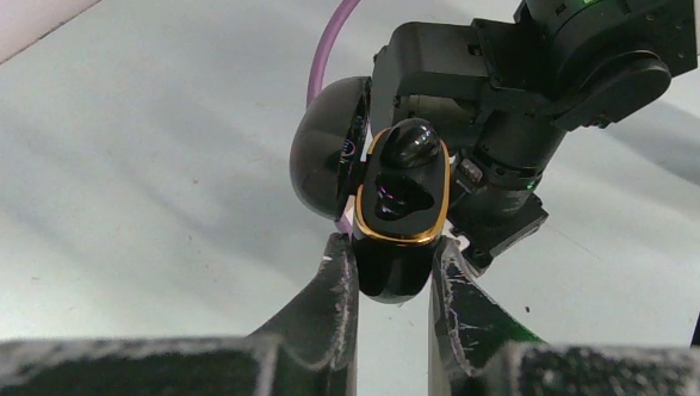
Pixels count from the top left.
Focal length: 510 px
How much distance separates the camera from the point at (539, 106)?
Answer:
Around 25.7 cm.
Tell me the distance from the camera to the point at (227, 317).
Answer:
42.9 cm or so.
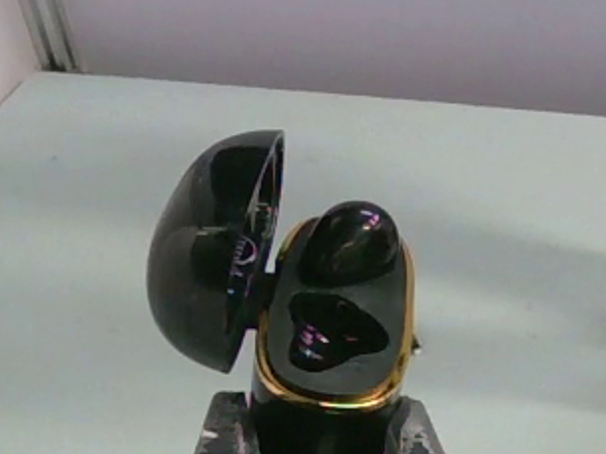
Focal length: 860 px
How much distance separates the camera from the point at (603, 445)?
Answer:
Around 48.7 cm.
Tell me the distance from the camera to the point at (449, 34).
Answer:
80.7 cm or so.
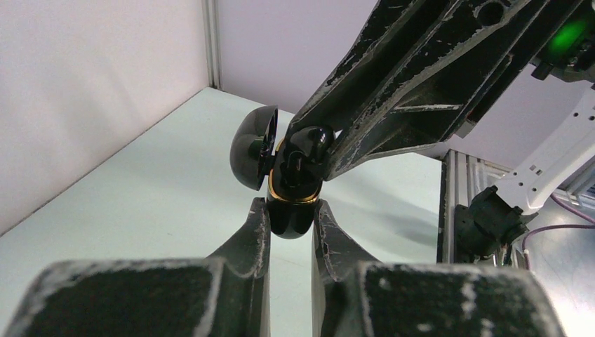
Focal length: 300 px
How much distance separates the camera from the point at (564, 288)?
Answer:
Around 54.7 cm.
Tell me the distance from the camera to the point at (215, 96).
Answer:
88.1 cm or so.
